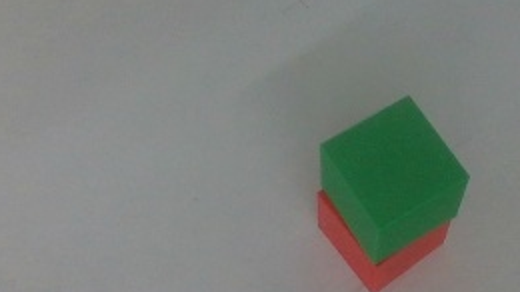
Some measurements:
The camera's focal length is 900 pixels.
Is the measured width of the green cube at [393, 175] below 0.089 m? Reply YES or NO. YES.
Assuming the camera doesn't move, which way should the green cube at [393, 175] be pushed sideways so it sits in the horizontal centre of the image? Left.
